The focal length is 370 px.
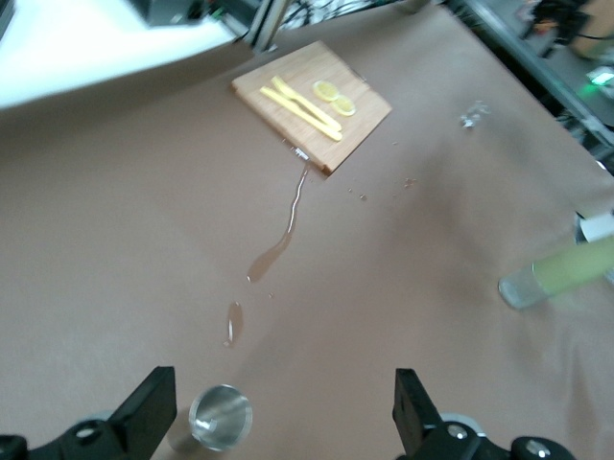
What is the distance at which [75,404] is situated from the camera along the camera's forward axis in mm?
346

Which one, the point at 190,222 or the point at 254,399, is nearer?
the point at 254,399

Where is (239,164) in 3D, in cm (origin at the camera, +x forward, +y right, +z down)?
(58.4, -11.2, -11.0)

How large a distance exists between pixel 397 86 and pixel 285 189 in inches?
22.06

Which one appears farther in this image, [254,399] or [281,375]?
[281,375]

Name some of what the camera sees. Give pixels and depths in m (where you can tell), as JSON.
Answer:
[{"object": "small metal jigger", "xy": [221, 418]}, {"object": "green bottle", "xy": [566, 273], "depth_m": 0.654}]

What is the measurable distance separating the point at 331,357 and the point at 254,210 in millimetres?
238

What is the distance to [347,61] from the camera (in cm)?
91.5

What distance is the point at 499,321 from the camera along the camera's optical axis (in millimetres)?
712

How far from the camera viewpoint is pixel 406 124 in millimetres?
907

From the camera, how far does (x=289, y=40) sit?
827 mm

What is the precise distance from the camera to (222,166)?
56.6 centimetres

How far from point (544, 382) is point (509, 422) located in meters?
0.147

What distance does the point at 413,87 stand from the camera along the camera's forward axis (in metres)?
1.026

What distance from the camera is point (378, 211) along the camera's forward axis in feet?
2.280

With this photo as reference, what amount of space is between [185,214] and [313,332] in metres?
0.234

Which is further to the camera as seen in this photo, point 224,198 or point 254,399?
point 224,198

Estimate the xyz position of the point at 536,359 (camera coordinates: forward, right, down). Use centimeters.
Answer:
(71.1, 43.7, 24.3)
